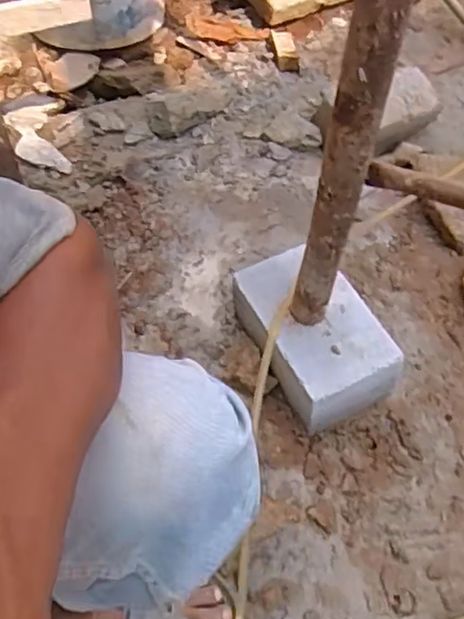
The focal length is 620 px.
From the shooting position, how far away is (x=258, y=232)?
3.125ft

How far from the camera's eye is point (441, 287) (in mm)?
880

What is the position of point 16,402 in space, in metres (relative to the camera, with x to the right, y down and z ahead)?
(-0.087, 0.036, 0.255)

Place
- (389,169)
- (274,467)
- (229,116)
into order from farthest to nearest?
(229,116), (274,467), (389,169)

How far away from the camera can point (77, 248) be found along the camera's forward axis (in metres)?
0.342

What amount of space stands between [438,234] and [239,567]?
1.771 feet

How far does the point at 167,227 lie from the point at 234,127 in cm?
25.0

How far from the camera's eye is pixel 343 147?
0.517 meters

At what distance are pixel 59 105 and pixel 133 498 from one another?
89.6 cm

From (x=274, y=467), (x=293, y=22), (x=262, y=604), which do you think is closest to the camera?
(x=262, y=604)

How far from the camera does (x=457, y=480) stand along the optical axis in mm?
766

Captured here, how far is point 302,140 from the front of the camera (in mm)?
1039

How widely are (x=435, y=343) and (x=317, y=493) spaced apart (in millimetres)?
261

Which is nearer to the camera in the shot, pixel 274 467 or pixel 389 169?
pixel 389 169

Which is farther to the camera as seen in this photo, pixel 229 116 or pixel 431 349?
pixel 229 116

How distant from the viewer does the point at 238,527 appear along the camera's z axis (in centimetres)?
37.2

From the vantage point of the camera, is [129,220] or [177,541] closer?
[177,541]

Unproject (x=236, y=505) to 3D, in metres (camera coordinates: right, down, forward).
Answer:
(0.002, 0.109, 0.373)

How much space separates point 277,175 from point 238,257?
0.190 metres

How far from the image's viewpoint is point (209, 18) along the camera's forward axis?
3.957 ft

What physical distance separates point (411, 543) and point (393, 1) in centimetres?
57.8

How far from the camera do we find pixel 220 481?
347 mm

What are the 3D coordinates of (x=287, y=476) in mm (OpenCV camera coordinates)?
(65, 192, 764)
